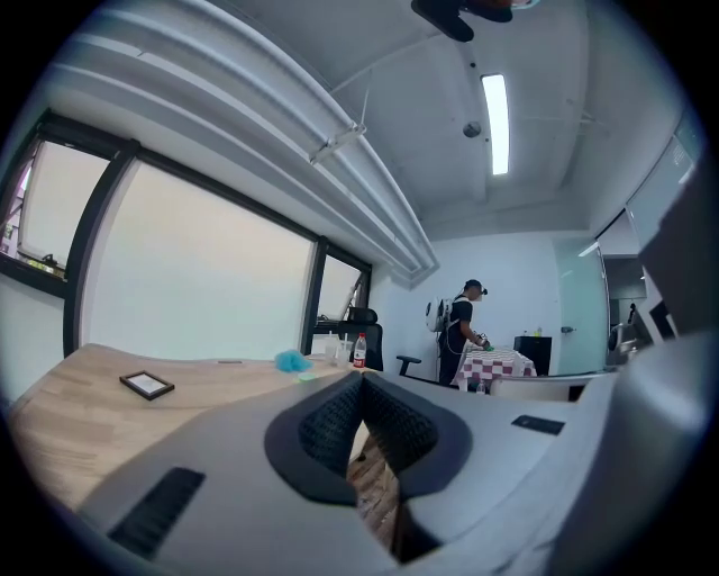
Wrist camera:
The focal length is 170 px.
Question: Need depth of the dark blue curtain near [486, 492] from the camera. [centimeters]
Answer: I don't see any dark blue curtain in this image.

Question: Locate any cup and estimate the distance from the camera (centimeters).
Answer: [331, 349], 101 cm

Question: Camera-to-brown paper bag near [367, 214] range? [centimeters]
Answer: There isn't a brown paper bag in this view.

Question: depth of point [411, 167]
[centimeters]
Answer: Roughly 218 cm.

